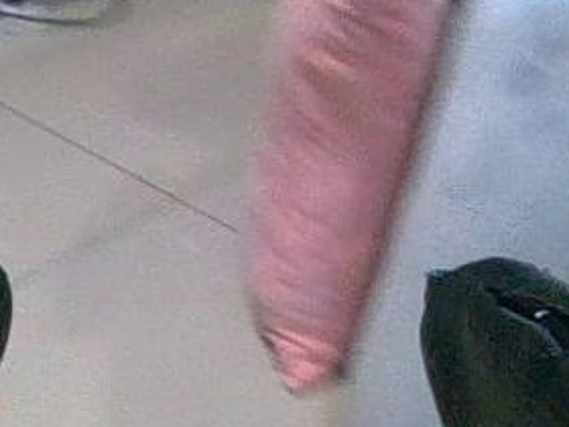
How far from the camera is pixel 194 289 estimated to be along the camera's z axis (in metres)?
0.85

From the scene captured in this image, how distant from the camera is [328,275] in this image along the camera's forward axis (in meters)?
0.69

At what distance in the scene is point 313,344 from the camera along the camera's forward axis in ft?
2.37

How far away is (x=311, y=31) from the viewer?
0.61m

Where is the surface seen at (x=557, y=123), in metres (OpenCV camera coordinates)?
(0.123, -0.041, 0.407)

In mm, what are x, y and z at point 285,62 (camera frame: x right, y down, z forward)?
(-1, -117, 659)

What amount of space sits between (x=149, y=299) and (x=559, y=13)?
1.703 ft

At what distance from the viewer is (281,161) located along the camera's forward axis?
2.282ft

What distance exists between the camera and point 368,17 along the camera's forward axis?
564 millimetres

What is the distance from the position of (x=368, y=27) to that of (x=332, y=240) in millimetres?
177

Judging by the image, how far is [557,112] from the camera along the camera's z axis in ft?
1.34

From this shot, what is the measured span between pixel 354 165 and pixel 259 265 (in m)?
0.17

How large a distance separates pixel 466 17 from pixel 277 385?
14.65 inches

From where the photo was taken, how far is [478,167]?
0.44 metres

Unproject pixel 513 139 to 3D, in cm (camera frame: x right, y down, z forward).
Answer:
(10.8, -3.5, 42.4)

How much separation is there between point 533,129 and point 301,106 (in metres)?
0.26

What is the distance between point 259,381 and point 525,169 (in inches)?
15.50

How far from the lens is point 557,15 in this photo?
1.402 feet
